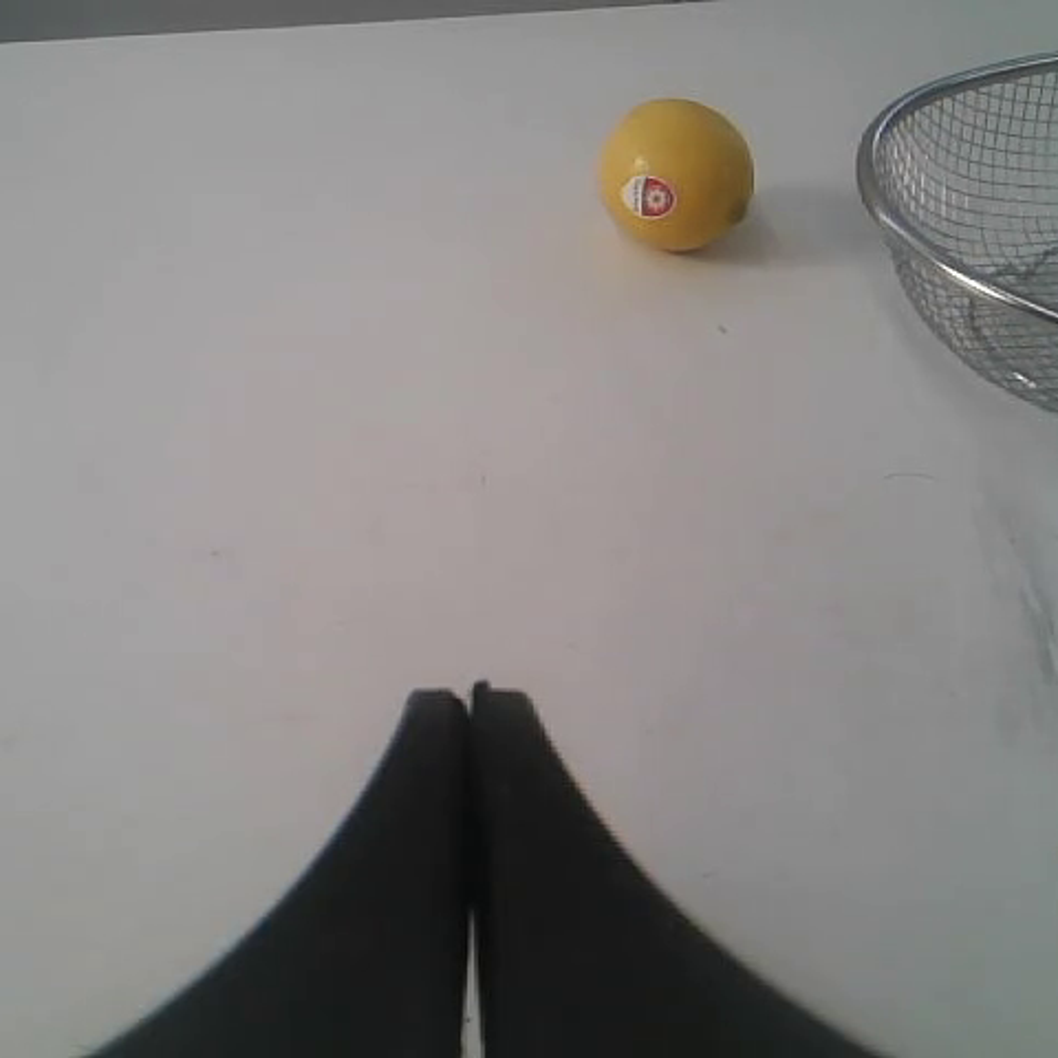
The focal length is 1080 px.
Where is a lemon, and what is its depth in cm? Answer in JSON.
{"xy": [679, 173], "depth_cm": 41.3}
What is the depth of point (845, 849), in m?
0.24
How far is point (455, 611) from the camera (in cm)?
30.0
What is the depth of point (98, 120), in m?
0.57
